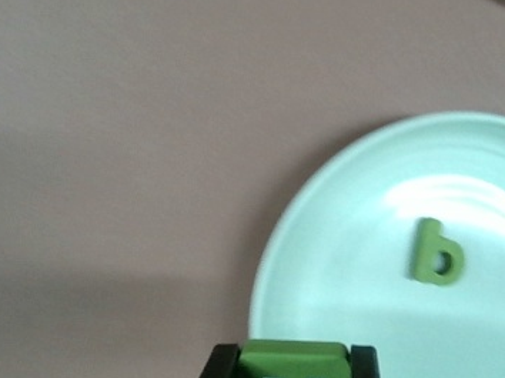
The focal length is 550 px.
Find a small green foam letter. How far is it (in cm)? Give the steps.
Pixel: (435, 253)
Endpoints: (414, 248), (464, 255)
Apparent size = √((464 - 414)² + (255 - 248)²) = 50 px
True size ≈ 2.7 cm
Depth = focal length × true size / apparent size = 550 × 2.7 / 50 = 29.7 cm
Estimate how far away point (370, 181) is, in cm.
26.4
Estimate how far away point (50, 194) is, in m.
0.25
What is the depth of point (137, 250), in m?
0.26
